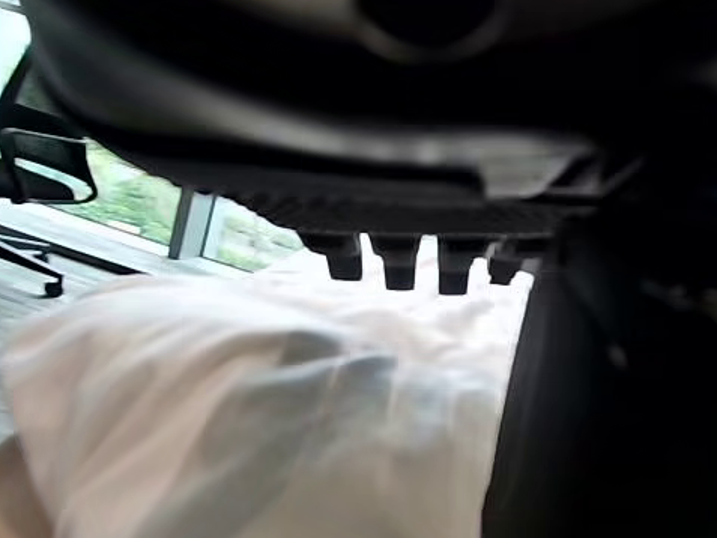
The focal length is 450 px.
[INFO] distance camera to the spot at pixel (20, 359): 7.1 in
[INFO] sensor-to-spot at pixel (272, 338) distance: 6.1 in
[INFO] the spot at pixel (481, 220) depth from viewpoint: 2.6 in
[INFO] the spot at pixel (143, 370) observed depth: 5.9 in
[INFO] more distant of the spot at pixel (98, 511) / the spot at pixel (105, 126): the spot at pixel (98, 511)
